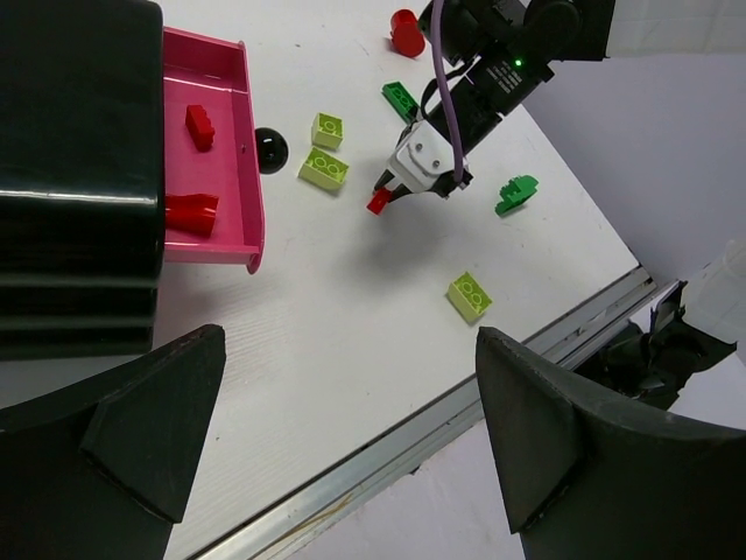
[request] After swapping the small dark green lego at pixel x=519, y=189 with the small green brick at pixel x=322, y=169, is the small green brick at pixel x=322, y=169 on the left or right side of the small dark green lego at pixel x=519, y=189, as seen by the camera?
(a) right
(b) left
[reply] a
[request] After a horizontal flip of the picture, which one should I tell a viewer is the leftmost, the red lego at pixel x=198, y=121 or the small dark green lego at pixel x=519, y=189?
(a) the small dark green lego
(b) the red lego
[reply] a
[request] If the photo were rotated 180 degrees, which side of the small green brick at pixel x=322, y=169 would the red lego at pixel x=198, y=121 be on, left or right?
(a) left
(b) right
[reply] b
